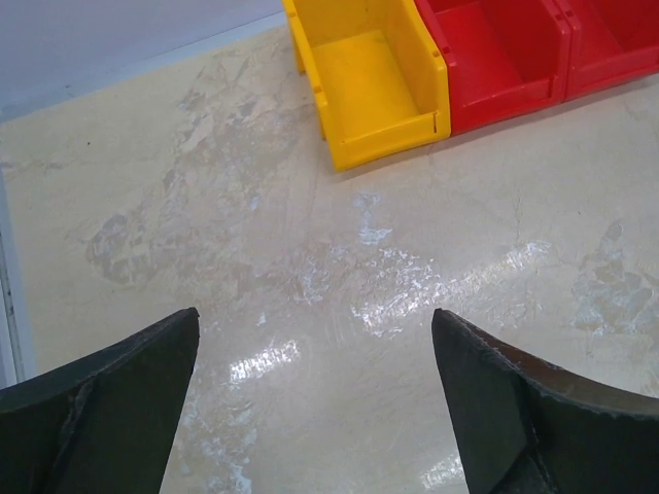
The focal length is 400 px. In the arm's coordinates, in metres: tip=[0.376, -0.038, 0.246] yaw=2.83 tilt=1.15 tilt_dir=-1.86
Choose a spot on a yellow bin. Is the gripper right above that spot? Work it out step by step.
Yellow bin: at (369, 57)
Where the gripper would land: (341, 353)
Gap right in the image: about 0.035 m
Gap up in the image: about 0.328 m
Image right, in the arm's axes = (cos(yaw), sin(yaw)) = (cos(2.83), sin(2.83)) = (-0.952, 0.307)
Image up, in the arm's axes = (-sin(yaw), cos(yaw)) = (-0.307, -0.952)
Move = gap right * image right + gap up * image up = 0.035 * (-0.952, 0.307) + 0.328 * (-0.307, -0.952) = (-0.134, -0.302) m
New position = tip + move = (0.376, -0.038) + (-0.134, -0.302) = (0.242, -0.340) m
Distance to move = sqrt((-0.134)^2 + (-0.302)^2) = 0.330 m
Lined up (within 0.02 m)? 0.330 >= 0.02, so no
